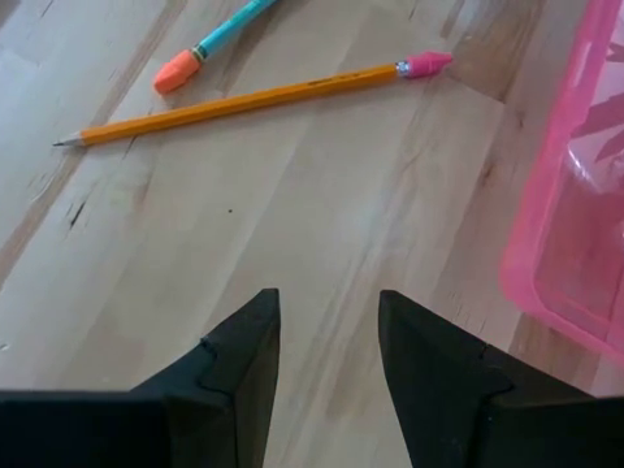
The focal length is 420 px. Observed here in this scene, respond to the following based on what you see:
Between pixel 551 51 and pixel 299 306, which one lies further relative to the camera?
pixel 551 51

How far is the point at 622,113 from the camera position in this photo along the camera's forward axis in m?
0.235

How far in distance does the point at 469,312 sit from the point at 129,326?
0.505ft

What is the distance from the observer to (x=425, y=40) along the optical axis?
22.7 centimetres

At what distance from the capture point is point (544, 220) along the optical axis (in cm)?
21.5

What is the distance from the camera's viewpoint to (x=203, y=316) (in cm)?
18.2

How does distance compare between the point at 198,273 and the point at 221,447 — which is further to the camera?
the point at 198,273

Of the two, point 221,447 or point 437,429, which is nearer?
point 221,447

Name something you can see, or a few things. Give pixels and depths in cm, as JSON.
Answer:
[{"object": "yellow pencil", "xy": [243, 100], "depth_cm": 20.1}]

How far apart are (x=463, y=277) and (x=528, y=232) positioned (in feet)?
0.141

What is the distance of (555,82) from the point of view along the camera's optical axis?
23.3 centimetres

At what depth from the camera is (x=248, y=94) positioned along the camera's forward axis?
0.676ft

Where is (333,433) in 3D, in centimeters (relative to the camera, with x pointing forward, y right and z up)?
(18.0, 0.9, -8.6)

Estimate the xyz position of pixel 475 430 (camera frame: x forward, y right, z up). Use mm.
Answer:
(61, 24, -29)

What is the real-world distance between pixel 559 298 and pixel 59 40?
273 millimetres

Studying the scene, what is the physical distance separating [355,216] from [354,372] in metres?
0.071

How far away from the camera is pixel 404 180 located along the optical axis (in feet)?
0.685

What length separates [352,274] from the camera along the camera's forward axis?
195 mm
